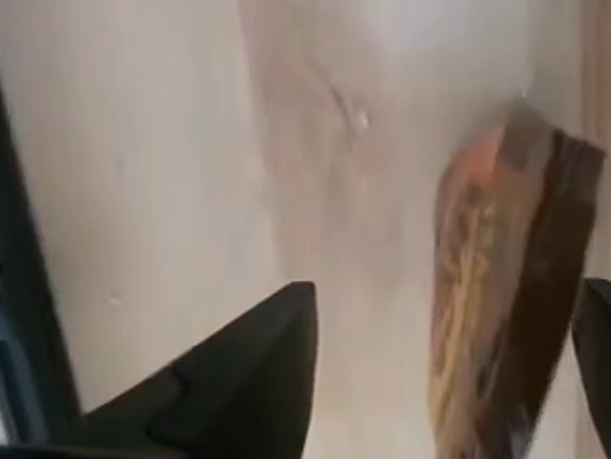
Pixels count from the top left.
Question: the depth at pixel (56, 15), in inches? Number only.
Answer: 8.8

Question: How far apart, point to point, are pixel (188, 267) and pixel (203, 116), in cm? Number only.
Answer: 5.3

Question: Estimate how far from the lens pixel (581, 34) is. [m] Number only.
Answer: 0.172

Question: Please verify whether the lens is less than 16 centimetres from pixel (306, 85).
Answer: Nope

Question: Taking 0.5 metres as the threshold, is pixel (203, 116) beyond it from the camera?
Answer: Nope

